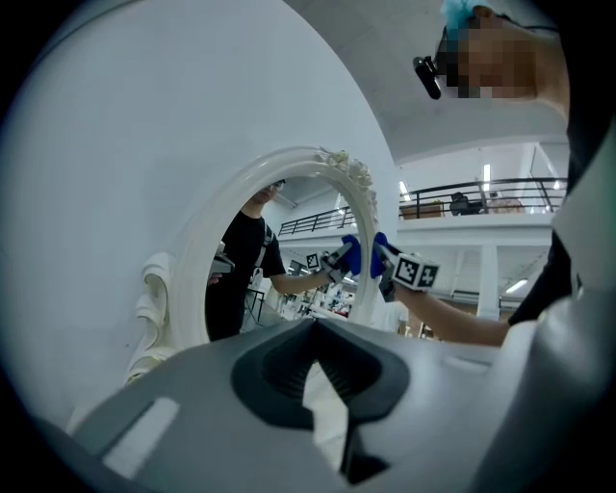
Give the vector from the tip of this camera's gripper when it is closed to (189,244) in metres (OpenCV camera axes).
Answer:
(-0.171, -0.056, 0.050)

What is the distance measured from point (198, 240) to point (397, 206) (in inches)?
37.34

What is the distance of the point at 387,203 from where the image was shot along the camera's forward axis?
664 millimetres

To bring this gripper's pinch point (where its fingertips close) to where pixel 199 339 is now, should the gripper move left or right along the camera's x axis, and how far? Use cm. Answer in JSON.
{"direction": "left", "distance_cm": 16.9}

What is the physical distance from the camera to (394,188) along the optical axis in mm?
761

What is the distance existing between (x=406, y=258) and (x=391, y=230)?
1.486ft

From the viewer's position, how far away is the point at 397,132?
301.0 centimetres

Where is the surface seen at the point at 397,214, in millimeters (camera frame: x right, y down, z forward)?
(518, -192, 781)

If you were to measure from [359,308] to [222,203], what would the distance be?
0.494 m

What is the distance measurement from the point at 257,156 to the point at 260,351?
12.20 inches

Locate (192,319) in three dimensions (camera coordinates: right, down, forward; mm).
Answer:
(-163, 101, 154)

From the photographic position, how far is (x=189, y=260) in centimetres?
15.8

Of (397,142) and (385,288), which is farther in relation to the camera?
(397,142)

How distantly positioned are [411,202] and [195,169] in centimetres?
366.7

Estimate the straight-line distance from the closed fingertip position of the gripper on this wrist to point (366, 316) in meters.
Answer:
0.438

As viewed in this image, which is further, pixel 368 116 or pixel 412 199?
pixel 412 199

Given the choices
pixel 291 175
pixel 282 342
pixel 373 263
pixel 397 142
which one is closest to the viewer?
pixel 282 342

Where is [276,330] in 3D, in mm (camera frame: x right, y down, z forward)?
(-22, 53, 81)

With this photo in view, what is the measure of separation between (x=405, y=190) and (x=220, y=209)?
17.193ft

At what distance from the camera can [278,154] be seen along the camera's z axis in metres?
0.239

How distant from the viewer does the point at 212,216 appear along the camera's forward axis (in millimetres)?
177

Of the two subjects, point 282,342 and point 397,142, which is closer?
point 282,342

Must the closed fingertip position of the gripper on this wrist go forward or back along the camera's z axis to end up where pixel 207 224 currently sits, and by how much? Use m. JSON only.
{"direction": "forward", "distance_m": 0.063}

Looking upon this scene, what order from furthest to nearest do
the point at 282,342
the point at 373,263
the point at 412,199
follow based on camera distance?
1. the point at 412,199
2. the point at 373,263
3. the point at 282,342

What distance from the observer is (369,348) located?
6.1 cm

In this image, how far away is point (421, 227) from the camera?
2206 millimetres

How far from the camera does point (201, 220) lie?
16.9cm
